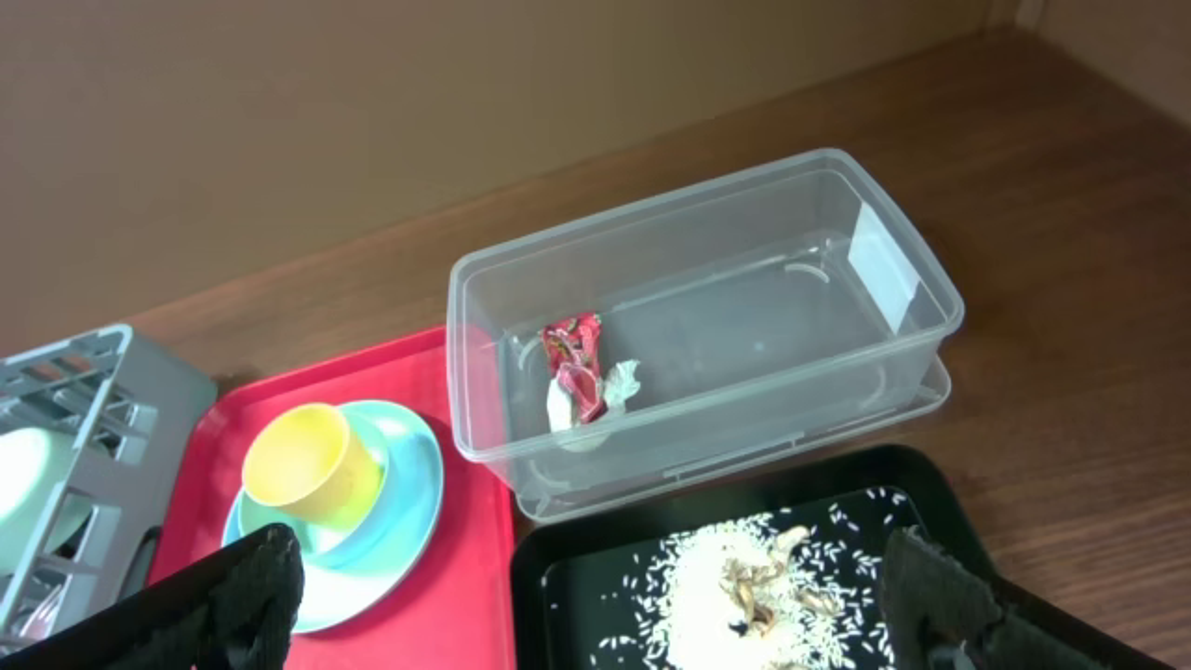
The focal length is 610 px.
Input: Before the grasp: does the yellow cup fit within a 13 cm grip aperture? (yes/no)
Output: Yes
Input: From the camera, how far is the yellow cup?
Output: 41.0 cm
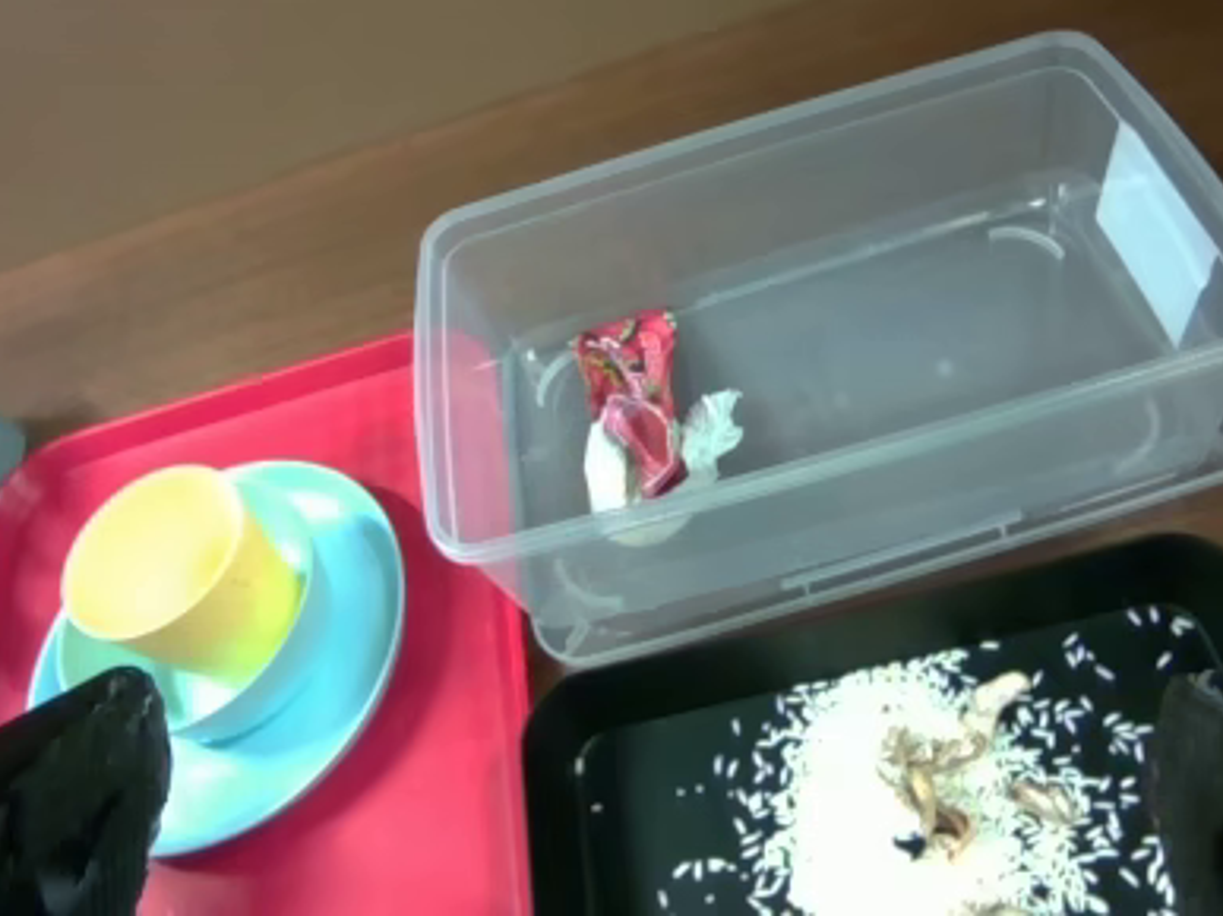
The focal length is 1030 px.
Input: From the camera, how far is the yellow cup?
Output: 40.7 cm
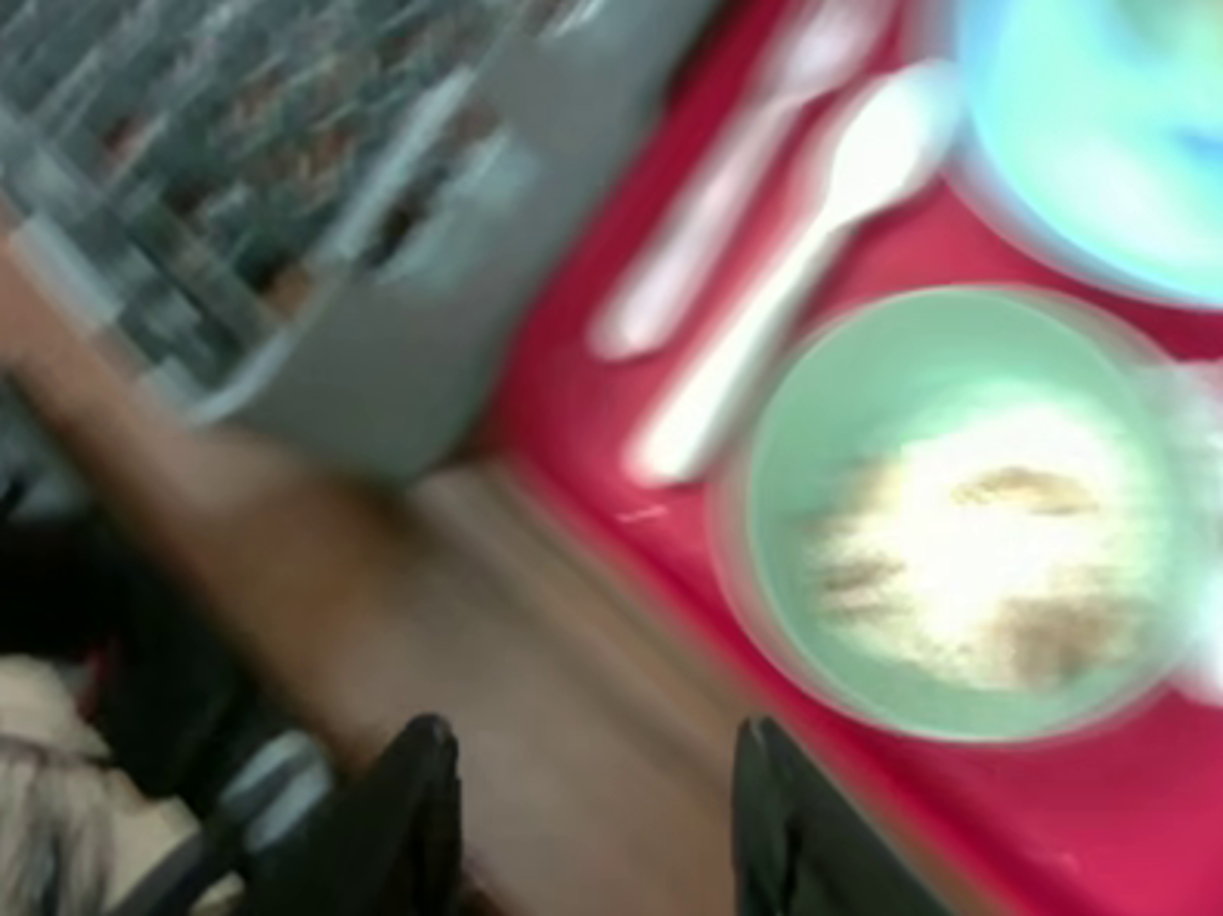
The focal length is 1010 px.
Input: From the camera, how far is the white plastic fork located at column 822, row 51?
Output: 34.7 cm
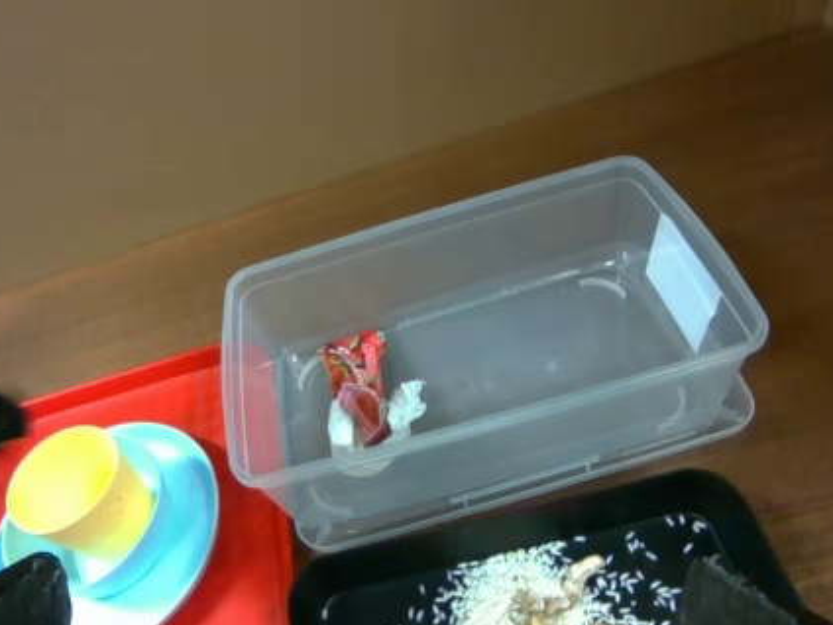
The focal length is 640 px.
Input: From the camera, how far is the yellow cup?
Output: 40.4 cm
